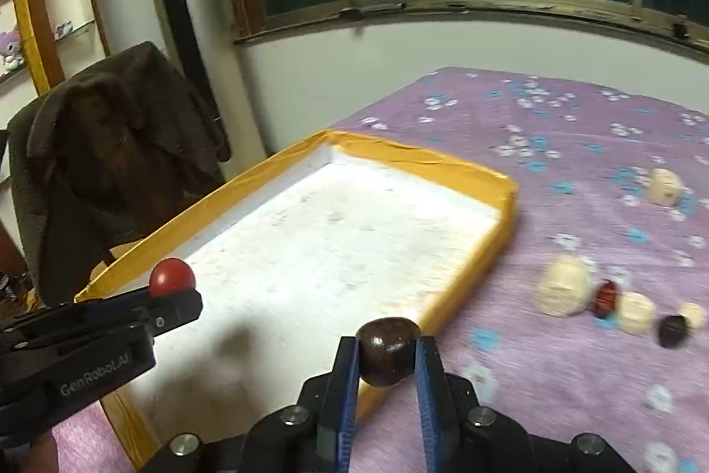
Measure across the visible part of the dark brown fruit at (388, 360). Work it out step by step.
True span ≈ 2.4 cm
Opposite edges: (388, 317), (388, 386)
Span in the image = 386 - 317 = 69 px
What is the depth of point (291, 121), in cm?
185.9
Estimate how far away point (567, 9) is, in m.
0.924
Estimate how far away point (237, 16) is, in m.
1.519
